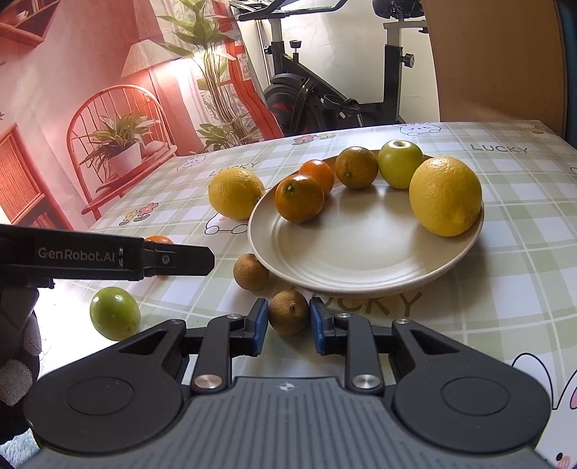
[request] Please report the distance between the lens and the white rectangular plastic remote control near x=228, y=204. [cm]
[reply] White rectangular plastic remote control not visible.
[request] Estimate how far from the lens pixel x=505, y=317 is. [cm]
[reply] ~11.5cm.
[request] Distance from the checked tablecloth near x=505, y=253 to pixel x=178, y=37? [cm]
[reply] ~119.3cm.
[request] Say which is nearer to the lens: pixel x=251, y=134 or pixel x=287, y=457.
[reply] Pixel x=287, y=457.
